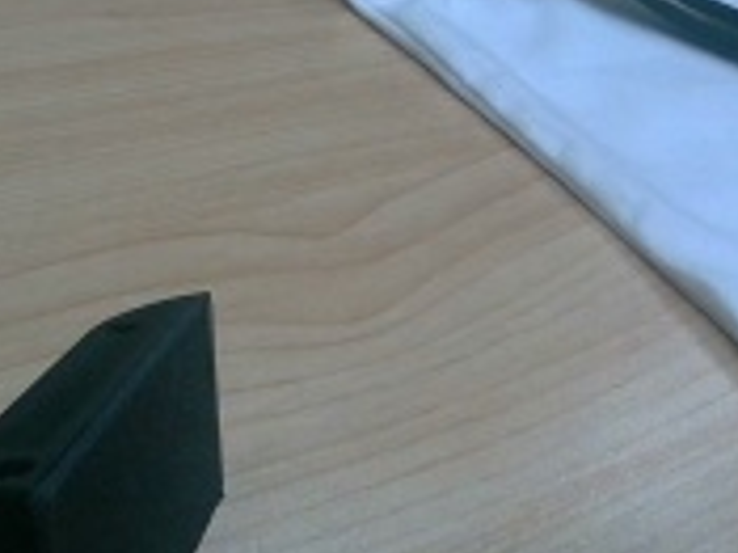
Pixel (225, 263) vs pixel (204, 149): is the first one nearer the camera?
yes
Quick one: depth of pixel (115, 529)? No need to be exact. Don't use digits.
eight centimetres
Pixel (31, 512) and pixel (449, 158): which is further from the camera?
pixel (449, 158)
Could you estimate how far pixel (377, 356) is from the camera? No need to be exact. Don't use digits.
seventeen centimetres
